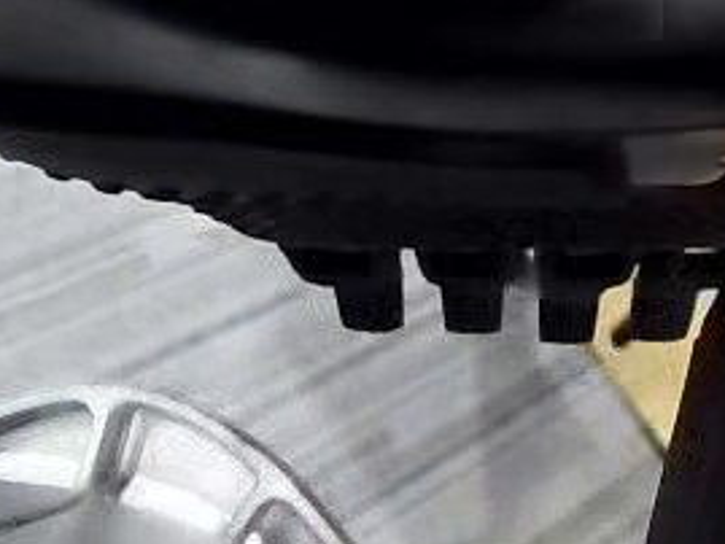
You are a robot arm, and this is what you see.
Query: Let me know the depth of point (567, 308). I need it in centimetres.
Result: 11.6 cm.
Query: Point (653, 33) — depth in centimetres?
Result: 4.4 cm.
Query: Camera distance of point (516, 211) in centimetres?
Result: 6.7 cm.
Query: What is the distance between point (397, 459) and point (653, 33), measured point to point in centimetres?
Result: 60.0 cm.
Query: closest to cam between point (330, 232) and point (33, 208)?
Result: Point (330, 232).
Query: Find the depth of point (262, 413). I need it in centimetres.
Result: 65.3 cm.
